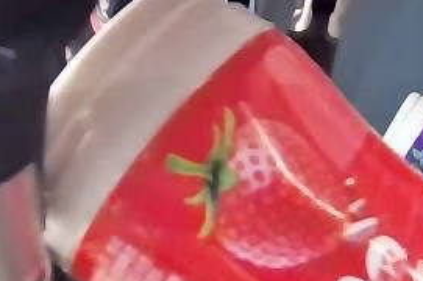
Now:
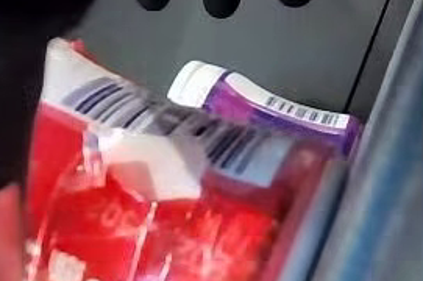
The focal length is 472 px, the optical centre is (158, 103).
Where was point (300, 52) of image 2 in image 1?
out of view
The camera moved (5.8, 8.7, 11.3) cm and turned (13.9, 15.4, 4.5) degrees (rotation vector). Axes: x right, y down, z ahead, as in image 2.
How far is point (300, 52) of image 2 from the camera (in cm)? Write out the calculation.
Same point in image 1: out of view, so can't triangulate
Estimated depth ~ 30.3 cm
